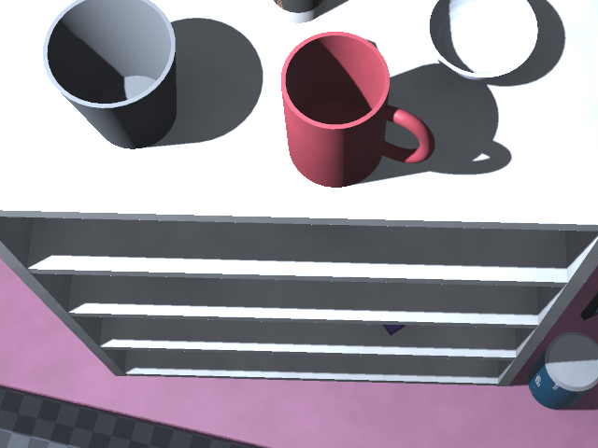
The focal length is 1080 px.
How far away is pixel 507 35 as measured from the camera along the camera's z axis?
0.79 m

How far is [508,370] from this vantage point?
1.20 m

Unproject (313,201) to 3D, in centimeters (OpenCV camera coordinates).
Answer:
(1.0, -1.6, 75.7)

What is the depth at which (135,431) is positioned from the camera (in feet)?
6.76

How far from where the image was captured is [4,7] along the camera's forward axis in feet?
2.69

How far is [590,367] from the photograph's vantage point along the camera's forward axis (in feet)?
3.82

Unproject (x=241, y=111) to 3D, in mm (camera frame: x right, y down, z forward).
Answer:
(-42, -82, 783)

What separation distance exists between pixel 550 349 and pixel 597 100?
46.2 centimetres

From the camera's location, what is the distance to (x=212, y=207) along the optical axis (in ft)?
2.49

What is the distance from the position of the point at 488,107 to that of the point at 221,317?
0.37 metres

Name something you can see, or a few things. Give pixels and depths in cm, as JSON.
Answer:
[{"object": "mug", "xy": [343, 95], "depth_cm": 76.9}, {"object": "bowl", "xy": [481, 36], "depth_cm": 79.1}, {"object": "cup", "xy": [116, 67], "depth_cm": 77.8}, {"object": "can", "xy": [566, 371], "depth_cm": 116.3}]

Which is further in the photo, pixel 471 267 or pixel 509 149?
pixel 471 267

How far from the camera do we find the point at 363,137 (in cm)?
69.1

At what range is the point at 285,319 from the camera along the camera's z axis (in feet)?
3.36

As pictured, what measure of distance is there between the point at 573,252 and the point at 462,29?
203 mm

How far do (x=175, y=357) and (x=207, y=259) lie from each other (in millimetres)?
430

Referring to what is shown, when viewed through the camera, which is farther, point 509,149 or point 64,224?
point 64,224
